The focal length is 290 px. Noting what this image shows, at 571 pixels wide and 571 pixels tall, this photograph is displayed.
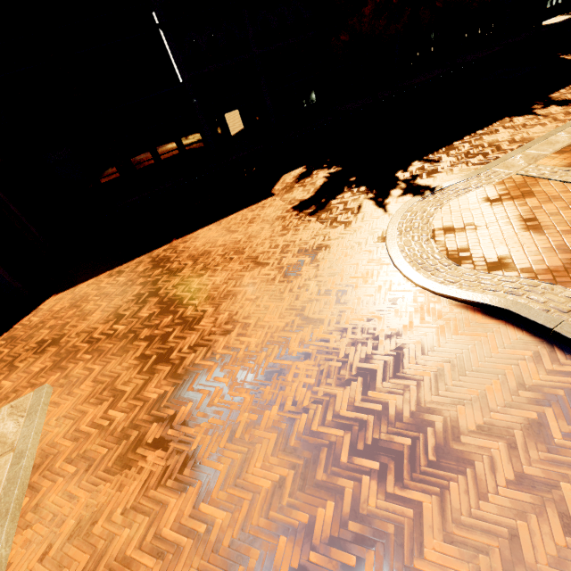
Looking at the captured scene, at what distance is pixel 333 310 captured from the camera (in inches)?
207

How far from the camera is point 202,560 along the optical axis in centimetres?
299

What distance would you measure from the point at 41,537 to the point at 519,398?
612 centimetres

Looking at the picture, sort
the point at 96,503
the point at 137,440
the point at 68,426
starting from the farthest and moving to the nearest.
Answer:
1. the point at 68,426
2. the point at 137,440
3. the point at 96,503

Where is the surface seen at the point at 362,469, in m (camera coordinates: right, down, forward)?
(0.87, 2.09, 3.23)

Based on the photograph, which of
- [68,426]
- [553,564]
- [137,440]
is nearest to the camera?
[553,564]

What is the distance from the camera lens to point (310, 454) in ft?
11.5

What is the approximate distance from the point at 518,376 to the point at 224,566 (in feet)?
13.0

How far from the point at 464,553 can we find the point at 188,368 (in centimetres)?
429

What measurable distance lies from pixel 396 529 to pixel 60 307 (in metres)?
9.48

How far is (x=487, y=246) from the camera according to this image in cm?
541

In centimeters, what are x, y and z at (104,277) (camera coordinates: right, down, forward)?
(-566, -24, 895)

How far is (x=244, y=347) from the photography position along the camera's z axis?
5.13 m

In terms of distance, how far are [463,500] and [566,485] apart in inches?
36.7

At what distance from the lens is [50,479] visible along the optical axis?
4.17 m

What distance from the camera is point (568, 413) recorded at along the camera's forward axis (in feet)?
10.3

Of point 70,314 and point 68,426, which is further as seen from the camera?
point 70,314

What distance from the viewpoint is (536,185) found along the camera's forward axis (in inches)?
251

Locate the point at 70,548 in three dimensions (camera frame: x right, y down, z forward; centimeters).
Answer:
(-258, 314, 341)

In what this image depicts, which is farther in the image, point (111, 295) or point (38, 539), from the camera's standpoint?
point (111, 295)

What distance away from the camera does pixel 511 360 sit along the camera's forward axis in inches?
146

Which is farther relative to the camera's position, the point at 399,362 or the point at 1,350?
the point at 1,350

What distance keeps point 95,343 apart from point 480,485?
725 cm
